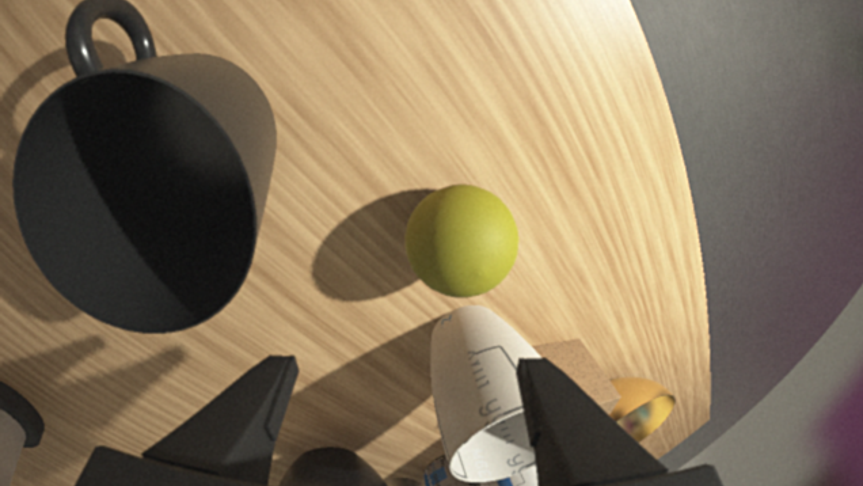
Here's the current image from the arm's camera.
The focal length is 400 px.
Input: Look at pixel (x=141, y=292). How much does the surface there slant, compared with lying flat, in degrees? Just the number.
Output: 89
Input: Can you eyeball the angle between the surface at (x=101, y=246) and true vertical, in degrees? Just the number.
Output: 1
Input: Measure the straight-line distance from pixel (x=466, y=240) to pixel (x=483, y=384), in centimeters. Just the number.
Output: 7.9
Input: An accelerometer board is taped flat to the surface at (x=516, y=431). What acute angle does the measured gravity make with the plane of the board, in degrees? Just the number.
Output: 5
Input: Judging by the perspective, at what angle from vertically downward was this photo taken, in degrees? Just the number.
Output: 34
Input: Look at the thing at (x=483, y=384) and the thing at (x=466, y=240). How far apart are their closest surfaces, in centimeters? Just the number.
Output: 3.4
